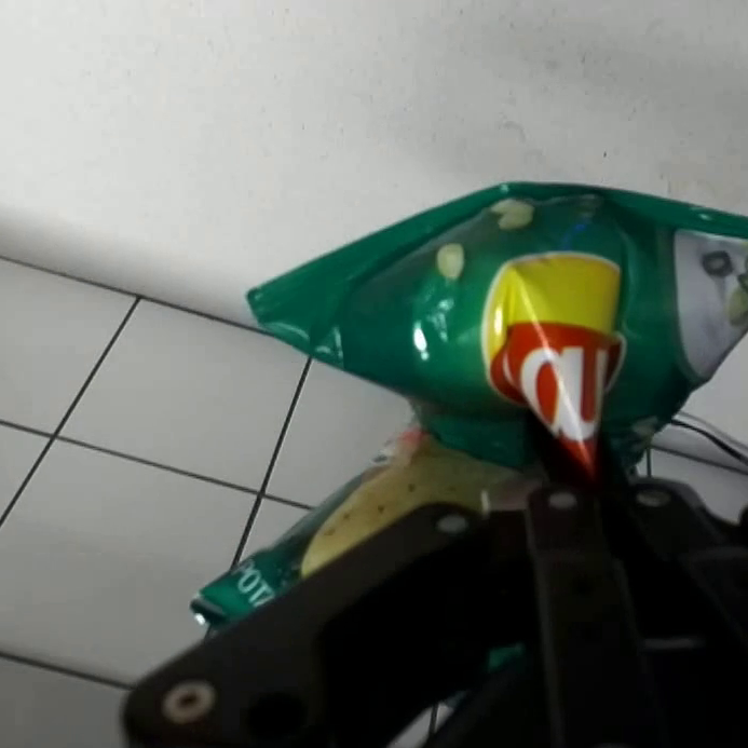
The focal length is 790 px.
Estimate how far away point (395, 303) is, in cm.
16.3
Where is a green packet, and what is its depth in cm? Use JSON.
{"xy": [554, 300], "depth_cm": 15.1}
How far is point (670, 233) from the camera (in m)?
0.158
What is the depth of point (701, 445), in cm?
90.6
